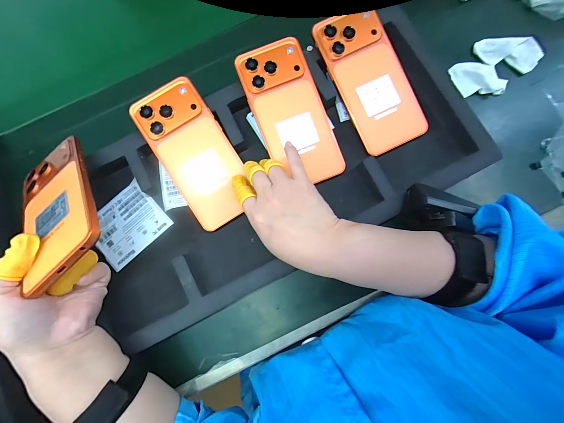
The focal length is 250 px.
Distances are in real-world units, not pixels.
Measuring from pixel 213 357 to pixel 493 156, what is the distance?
1.211 ft

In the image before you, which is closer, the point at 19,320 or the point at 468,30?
the point at 19,320

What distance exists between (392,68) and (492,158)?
0.14m

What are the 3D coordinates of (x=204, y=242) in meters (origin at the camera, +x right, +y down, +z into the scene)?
(-0.088, 0.035, 0.283)

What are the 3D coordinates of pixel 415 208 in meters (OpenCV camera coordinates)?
(0.131, -0.003, 0.243)

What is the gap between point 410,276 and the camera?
0.665 ft

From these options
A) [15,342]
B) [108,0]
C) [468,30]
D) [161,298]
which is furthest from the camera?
[108,0]

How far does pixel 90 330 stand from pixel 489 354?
294 mm

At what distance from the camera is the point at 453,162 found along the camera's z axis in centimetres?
27.1

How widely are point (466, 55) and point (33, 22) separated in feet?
2.66

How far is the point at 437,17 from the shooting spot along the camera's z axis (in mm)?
309

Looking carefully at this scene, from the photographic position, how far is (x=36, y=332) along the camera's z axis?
0.620 feet

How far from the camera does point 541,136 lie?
29.5 cm

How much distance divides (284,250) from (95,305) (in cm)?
18.3

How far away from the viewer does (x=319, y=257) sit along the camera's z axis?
0.689 feet

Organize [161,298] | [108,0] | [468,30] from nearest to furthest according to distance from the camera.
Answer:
[161,298]
[468,30]
[108,0]

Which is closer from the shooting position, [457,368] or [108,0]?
[457,368]

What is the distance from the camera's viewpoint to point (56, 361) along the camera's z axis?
0.19 m

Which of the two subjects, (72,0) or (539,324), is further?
(72,0)

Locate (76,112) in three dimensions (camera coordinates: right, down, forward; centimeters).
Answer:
(-27.4, -13.2, 33.2)

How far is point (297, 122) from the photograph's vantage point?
28.0cm

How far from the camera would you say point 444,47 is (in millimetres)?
304

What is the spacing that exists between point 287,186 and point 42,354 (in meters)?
0.23
